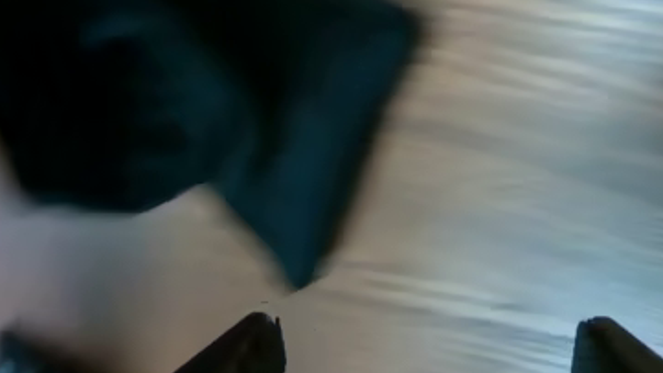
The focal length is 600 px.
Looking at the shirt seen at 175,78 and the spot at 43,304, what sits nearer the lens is the shirt seen at 175,78.
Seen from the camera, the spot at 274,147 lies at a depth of 0.382m.
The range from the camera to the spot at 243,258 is 0.440m.
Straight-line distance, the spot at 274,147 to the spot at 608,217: 0.203m.
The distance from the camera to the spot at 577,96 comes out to 0.265m.
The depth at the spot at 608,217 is 0.274m.
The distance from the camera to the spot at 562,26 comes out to 0.259m.
